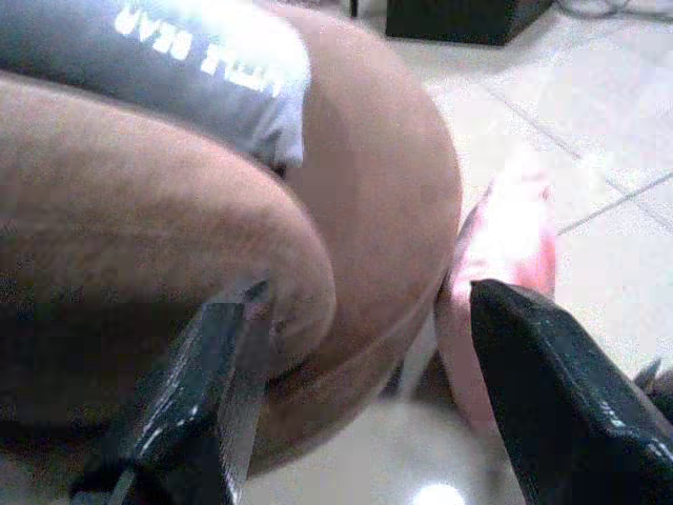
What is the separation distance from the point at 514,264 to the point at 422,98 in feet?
0.877

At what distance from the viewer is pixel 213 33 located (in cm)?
39.6

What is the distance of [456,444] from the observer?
0.681 meters

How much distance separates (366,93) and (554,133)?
0.761 meters

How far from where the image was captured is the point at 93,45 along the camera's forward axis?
0.378 metres

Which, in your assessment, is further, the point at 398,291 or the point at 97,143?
the point at 398,291

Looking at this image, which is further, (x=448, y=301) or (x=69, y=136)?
(x=448, y=301)

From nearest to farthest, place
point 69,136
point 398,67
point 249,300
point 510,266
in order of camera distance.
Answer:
point 249,300 < point 69,136 < point 510,266 < point 398,67

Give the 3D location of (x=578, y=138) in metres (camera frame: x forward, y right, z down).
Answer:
(1.097, 0.614, -0.295)

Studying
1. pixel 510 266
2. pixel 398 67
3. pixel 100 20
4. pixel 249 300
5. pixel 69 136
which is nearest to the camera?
pixel 249 300

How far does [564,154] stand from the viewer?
106.4 centimetres

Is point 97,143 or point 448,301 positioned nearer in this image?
point 97,143

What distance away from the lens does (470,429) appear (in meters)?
0.694

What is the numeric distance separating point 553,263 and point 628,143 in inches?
30.46

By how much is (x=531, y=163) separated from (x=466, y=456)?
45.2 cm

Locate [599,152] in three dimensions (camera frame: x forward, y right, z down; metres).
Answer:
(1.068, 0.651, -0.253)

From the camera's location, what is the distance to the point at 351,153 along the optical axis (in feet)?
1.666

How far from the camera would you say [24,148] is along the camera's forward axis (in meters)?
0.184

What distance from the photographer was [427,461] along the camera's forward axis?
667 millimetres

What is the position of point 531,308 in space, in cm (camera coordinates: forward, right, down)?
(7.7, 3.4, 1.0)

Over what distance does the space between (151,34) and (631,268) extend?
938 mm

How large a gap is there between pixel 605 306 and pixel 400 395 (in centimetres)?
44.4

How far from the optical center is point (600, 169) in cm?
103.2
